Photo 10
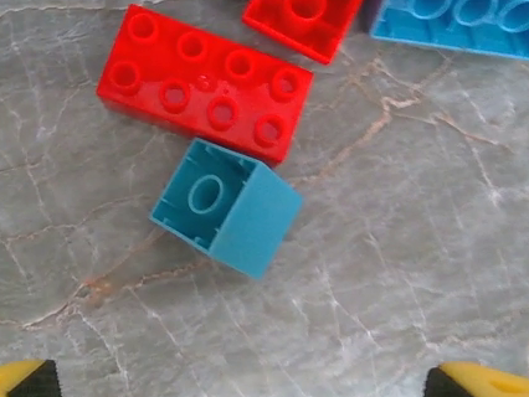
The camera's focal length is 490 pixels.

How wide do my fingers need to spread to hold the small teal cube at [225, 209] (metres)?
0.041
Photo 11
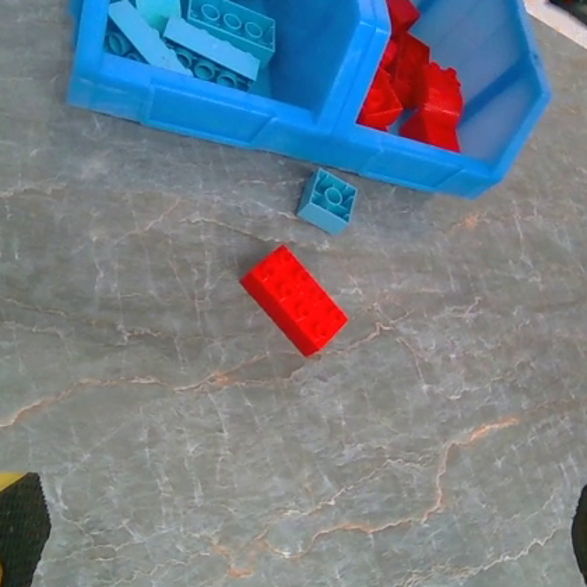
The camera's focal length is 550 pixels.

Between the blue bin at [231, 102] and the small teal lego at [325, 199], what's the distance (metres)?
0.092
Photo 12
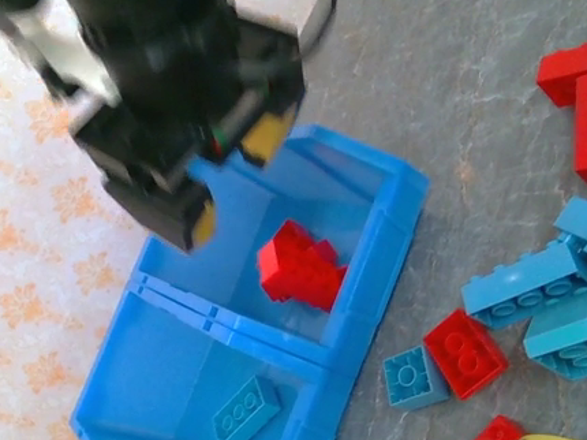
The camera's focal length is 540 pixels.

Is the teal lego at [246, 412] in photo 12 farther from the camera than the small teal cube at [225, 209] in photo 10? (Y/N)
Y
